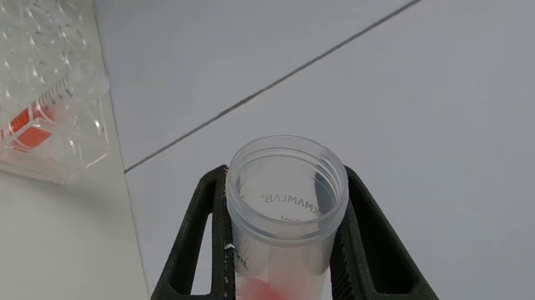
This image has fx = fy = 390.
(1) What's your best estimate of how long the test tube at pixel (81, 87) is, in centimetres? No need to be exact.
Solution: Looks like 10 cm.
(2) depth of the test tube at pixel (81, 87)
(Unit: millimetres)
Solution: It's 309 mm away.
